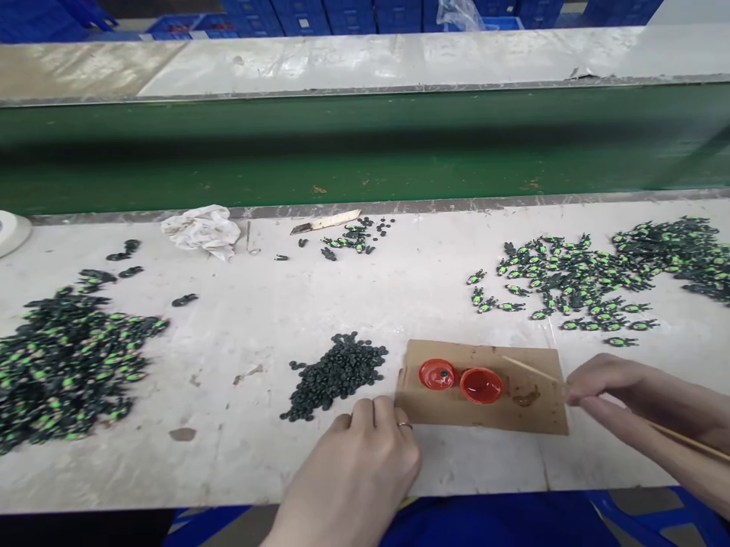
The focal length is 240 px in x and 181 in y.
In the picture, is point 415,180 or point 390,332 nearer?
point 390,332

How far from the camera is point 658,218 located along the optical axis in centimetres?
25.9

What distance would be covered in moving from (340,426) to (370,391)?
8.0 cm

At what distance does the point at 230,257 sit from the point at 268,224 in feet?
0.260

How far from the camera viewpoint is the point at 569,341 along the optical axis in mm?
223

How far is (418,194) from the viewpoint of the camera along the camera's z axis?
1.204ft

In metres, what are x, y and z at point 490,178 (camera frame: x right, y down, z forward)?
(0.209, -0.210, 0.360)

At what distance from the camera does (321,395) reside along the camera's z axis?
10.04 inches

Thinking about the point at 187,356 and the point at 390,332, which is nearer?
the point at 390,332

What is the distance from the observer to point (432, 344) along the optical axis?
0.254 meters

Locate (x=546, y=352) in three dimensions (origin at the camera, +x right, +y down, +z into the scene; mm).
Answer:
(196, 115, 222)

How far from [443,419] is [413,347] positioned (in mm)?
92

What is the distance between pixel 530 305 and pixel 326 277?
0.843 feet

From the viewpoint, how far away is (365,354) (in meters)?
0.264

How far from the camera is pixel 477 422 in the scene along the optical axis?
0.693 ft

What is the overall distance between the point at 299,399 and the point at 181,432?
0.399 feet

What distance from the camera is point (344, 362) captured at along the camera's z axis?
0.261 metres

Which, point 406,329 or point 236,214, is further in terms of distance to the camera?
point 236,214

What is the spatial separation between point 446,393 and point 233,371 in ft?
0.756

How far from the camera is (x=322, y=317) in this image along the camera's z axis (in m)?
0.301

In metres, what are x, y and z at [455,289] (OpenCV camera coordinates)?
(0.113, 0.027, 0.277)
